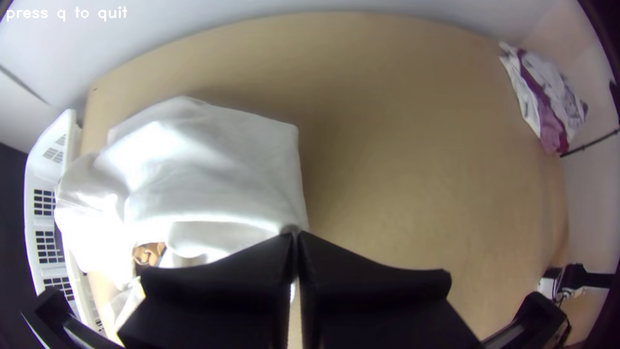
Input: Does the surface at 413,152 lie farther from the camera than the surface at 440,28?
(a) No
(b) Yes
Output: (a) No
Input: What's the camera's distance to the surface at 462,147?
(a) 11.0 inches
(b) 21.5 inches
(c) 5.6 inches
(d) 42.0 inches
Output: (a) 11.0 inches
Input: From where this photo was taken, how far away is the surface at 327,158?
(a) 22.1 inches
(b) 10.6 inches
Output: (b) 10.6 inches
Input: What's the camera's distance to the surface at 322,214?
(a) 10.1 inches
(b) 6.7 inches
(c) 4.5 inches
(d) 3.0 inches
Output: (a) 10.1 inches
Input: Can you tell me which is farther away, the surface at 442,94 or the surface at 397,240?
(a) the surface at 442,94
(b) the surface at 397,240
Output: (a) the surface at 442,94
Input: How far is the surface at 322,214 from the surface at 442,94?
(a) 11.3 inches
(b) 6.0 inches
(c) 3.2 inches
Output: (a) 11.3 inches
